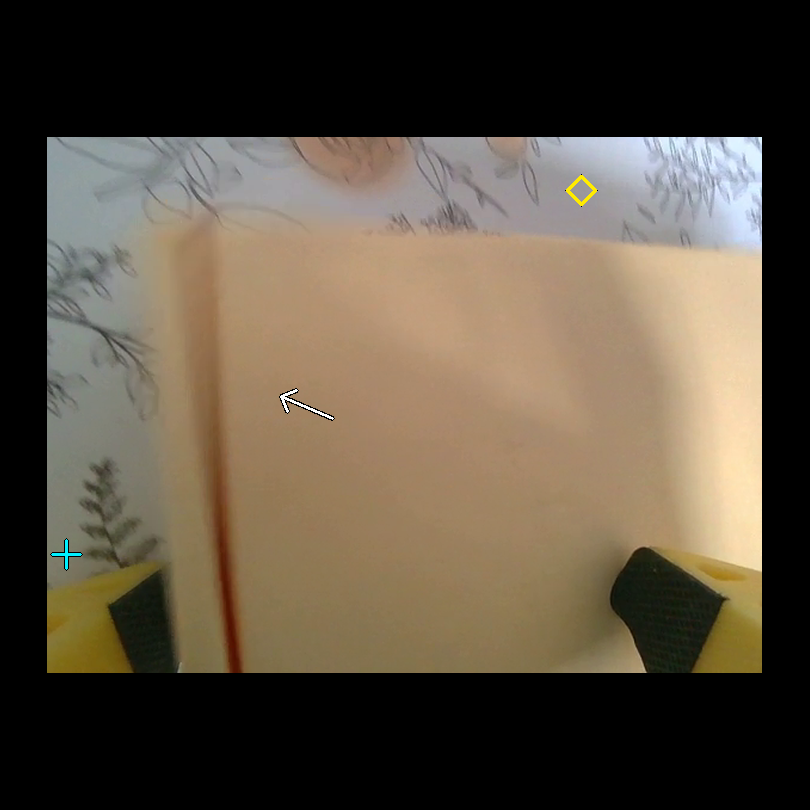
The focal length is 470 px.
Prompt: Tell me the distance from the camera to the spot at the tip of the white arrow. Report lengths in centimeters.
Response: 9.0 centimeters

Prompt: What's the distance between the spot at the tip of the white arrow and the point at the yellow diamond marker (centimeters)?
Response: 10.1 centimeters

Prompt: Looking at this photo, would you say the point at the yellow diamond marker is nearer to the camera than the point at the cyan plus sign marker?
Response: no

